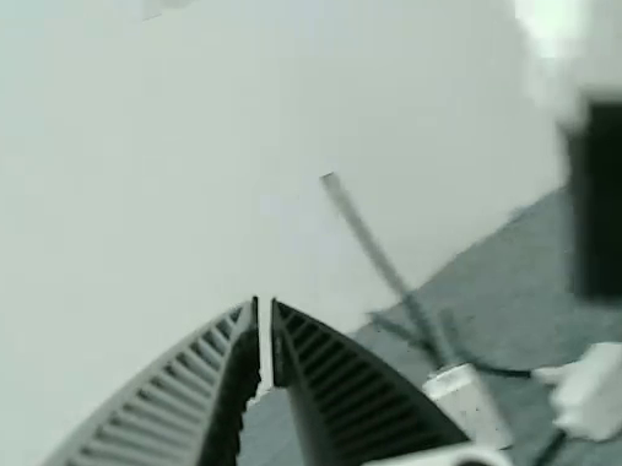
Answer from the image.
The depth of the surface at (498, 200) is 23 inches.
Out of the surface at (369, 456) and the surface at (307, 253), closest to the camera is the surface at (369, 456).
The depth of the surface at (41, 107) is 17 inches.
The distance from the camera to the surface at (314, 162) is 20 inches.
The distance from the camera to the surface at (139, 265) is 18 inches.
